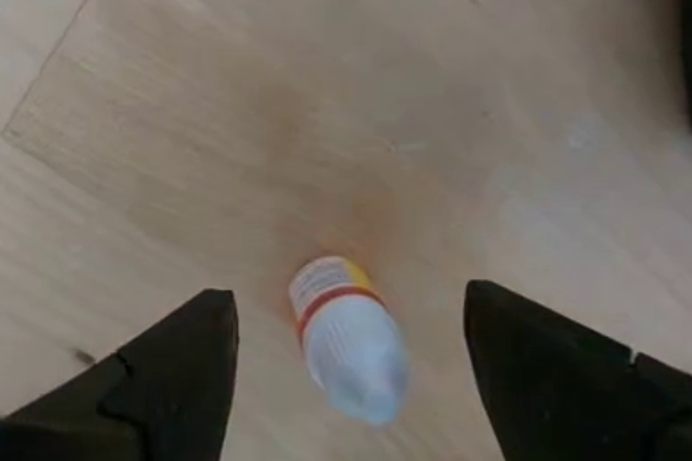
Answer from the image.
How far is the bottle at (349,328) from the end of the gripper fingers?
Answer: 5mm
